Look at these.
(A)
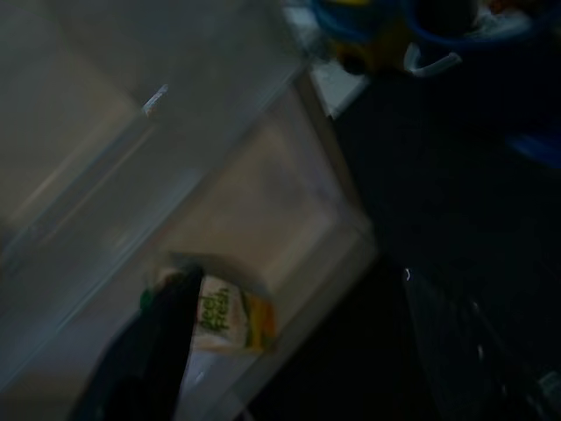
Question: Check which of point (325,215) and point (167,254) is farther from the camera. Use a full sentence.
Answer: Between point (325,215) and point (167,254), the more distant from the lens is point (325,215).

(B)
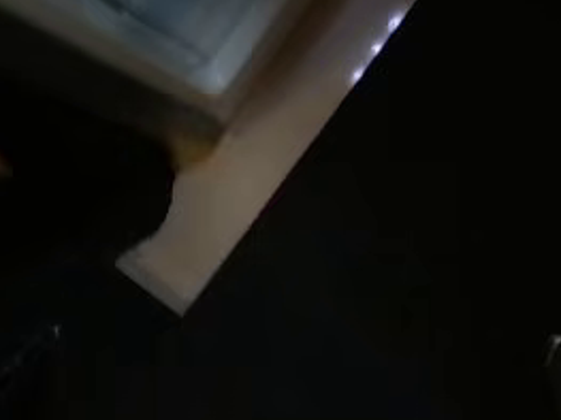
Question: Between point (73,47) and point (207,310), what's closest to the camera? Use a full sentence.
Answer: Checking point (73,47) against point (207,310), the one with less depth is point (73,47).

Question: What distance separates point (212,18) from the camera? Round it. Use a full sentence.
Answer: The camera's distance to point (212,18) comes out to 25 inches.

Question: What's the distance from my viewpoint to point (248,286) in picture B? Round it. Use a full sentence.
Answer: The camera depth at point (248,286) in picture B is 29 inches.

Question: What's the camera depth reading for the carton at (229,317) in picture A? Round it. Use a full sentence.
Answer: The camera sees the carton at (229,317) in picture A at a depth of 17 inches.

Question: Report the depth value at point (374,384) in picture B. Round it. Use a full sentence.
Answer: From where the picture was taken, point (374,384) in picture B is about 29 inches away.

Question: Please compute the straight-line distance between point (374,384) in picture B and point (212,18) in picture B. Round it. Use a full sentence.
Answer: The vector from point (374,384) in picture B to point (212,18) in picture B has a length of 13 inches.

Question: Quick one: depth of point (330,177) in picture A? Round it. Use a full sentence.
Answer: The range from the camera to point (330,177) in picture A is 20 inches.

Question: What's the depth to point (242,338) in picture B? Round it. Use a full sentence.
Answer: In camera coordinates, point (242,338) in picture B has a depth of 29 inches.

